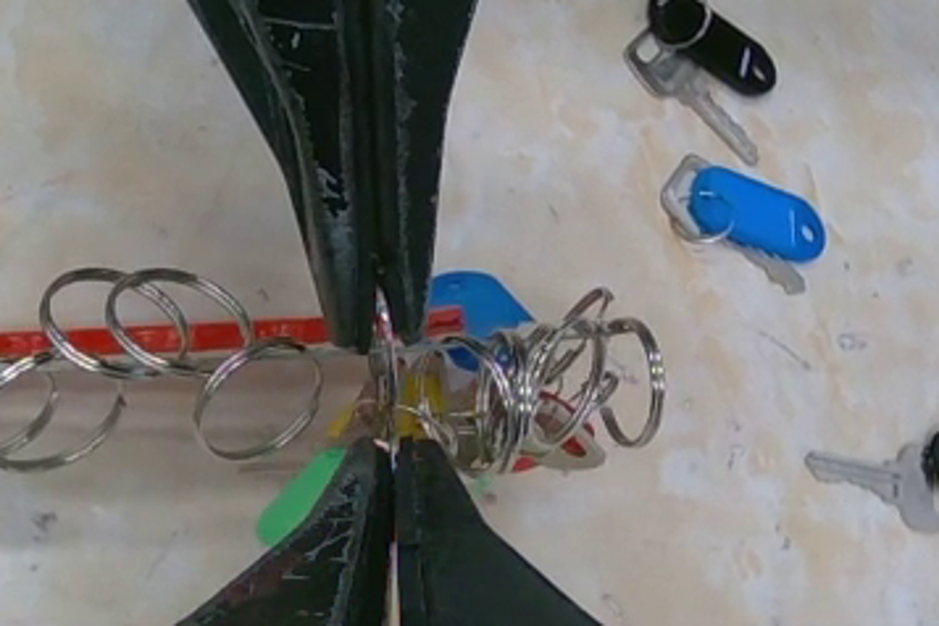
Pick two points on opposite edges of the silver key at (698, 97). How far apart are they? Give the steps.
Physical size ≈ 4.7 cm
Opposite edges: (629, 44), (750, 137)
Apparent size = √((750 - 629)² + (137 - 44)²) = 153 px
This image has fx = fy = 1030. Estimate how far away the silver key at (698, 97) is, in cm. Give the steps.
Distance from the camera = focal length × physical size / apparent size = 1030 × 4.7 / 153 = 31.6 cm
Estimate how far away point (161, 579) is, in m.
0.220
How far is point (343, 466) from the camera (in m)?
0.132
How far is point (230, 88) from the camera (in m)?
0.259
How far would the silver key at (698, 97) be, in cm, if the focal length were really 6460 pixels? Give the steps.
Distance from the camera = focal length × physical size / apparent size = 6460 × 4.7 / 153 = 198.4 cm
